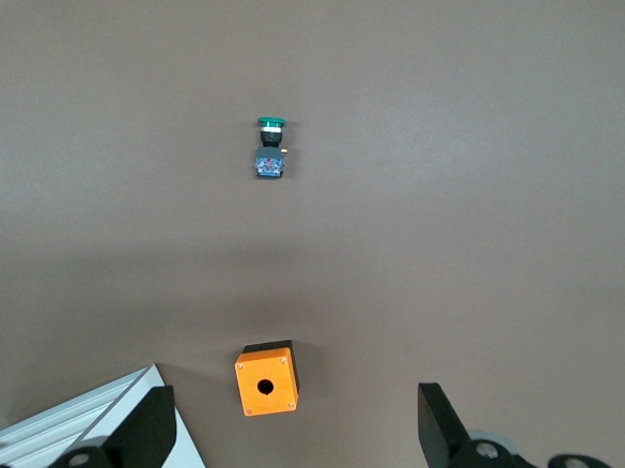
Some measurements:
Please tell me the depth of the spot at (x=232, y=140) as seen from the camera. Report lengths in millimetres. 584
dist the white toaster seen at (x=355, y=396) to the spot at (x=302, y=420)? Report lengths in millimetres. not visible
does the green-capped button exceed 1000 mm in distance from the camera no
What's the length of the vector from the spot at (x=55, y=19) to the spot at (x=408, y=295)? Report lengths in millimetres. 626
